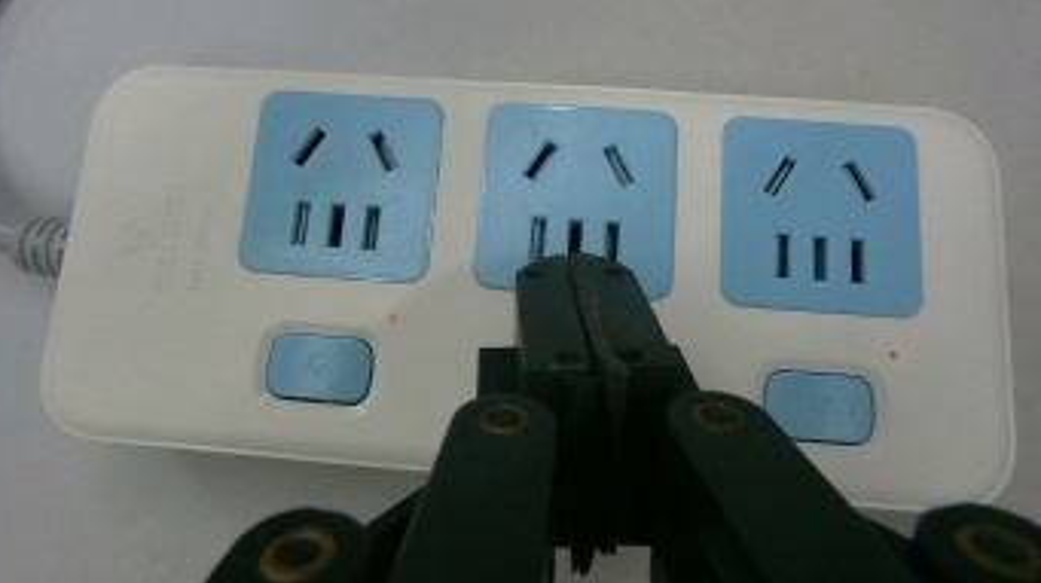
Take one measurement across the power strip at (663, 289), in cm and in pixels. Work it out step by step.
Real span ≈ 16.4 cm
Edge pixels: (71, 244), (1006, 316)
Span in pixels = √((1006 - 71)² + (316 - 244)²) = 938 px
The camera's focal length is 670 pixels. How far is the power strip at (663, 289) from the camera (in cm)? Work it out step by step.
Distance from the camera = focal length × real span / span in pixels = 670 × 16.4 / 938 = 11.7 cm
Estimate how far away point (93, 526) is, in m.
0.137
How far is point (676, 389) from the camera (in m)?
0.076
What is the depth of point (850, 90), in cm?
14.9
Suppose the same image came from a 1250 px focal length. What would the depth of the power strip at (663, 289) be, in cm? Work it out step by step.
Distance from the camera = focal length × real span / span in pixels = 1250 × 16.4 / 938 = 21.9 cm
